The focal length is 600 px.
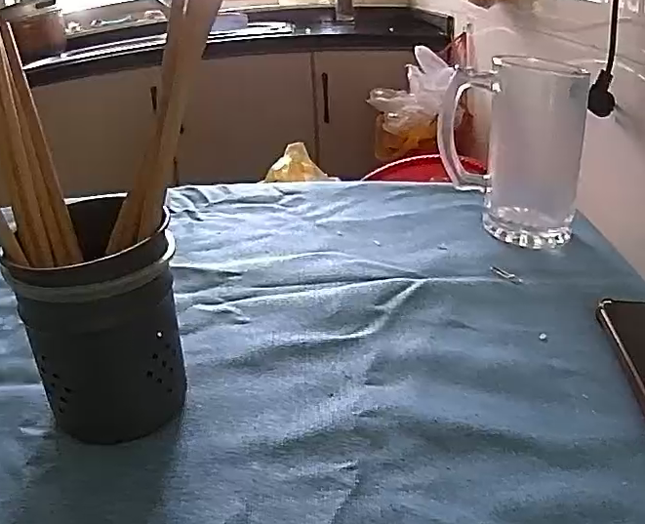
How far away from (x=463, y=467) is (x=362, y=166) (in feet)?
4.39

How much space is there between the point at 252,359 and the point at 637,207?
1.693 ft

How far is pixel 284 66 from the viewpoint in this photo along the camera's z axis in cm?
143.2

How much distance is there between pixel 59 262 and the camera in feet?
0.90

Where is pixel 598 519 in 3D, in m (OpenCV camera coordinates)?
(0.126, 0.107, 0.229)

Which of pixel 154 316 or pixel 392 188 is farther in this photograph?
pixel 392 188

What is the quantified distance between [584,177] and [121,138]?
114.8 centimetres

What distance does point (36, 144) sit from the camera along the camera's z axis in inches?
10.99

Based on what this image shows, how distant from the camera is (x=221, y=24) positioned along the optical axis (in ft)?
5.25

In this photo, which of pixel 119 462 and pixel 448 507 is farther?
pixel 119 462

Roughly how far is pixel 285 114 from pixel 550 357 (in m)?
1.24

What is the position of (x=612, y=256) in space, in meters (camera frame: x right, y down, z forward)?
(0.245, -0.015, 0.468)

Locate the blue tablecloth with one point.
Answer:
(342, 503)

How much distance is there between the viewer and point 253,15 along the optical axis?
1.85m

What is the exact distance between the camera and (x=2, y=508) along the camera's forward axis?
0.759 ft

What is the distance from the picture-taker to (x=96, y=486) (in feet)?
0.81

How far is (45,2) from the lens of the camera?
163.1 centimetres

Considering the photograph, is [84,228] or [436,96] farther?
[436,96]
